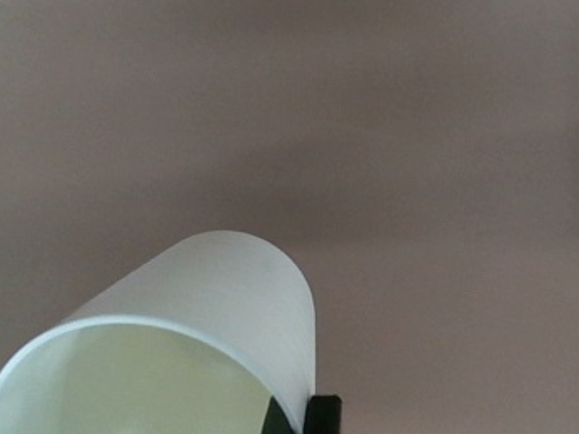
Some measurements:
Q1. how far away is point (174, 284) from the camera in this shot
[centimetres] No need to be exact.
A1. 16

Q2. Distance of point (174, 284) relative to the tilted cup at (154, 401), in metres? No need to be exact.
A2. 0.06

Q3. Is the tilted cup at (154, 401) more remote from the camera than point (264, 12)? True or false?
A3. false

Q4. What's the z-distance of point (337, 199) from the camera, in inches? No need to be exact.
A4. 13

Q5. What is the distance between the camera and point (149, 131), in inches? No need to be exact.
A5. 13

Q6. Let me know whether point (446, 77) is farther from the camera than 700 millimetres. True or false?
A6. false

